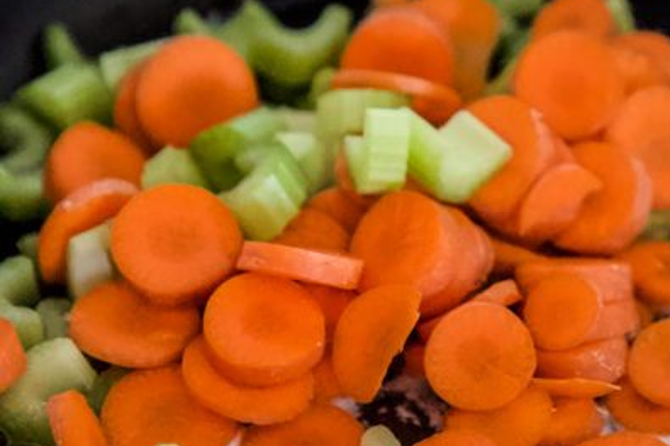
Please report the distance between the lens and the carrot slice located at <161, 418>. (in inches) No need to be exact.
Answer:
14 inches
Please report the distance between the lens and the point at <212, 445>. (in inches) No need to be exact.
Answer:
14 inches
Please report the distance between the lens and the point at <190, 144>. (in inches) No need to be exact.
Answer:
16 inches
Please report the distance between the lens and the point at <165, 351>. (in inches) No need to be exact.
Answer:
15 inches
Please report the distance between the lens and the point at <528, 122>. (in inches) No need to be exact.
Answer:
16 inches
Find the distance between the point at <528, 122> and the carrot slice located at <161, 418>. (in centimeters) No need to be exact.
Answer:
9 centimeters
